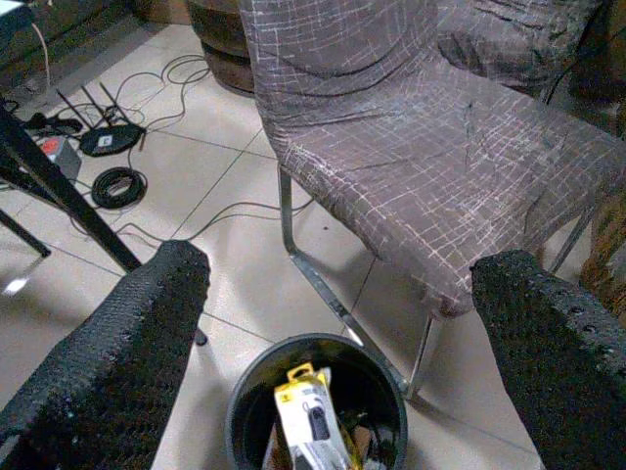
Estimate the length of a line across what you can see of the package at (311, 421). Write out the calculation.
Physical size ≈ 8.6 cm
Endpoints: (282, 429), (335, 415)
Size in pixels = sqrt((335 - 282)^2 + (429 - 415)^2) = 55 px
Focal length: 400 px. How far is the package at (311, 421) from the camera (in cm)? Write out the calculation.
Distance = focal length * physical size / size in pixels = 400 * 8.6 / 55 = 62.5 cm
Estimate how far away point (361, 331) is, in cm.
84.9
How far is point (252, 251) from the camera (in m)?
1.010
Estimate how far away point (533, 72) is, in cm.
75.0
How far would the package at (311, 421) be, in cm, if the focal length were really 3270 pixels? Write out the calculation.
Distance = focal length * physical size / size in pixels = 3270 * 8.6 / 55 = 511.3 cm
